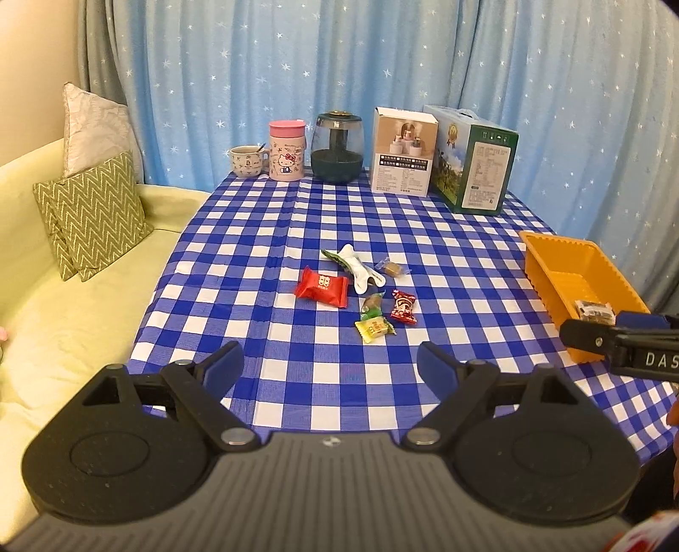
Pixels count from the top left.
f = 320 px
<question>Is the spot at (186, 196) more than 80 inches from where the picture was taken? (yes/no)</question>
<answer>no</answer>
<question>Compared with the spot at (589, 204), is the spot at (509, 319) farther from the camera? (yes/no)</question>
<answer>no</answer>
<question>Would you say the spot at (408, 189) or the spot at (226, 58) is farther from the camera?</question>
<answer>the spot at (226, 58)</answer>
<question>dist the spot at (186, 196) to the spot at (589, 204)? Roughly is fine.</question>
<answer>approximately 59 inches</answer>
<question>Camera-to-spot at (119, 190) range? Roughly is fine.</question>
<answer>approximately 38 inches</answer>
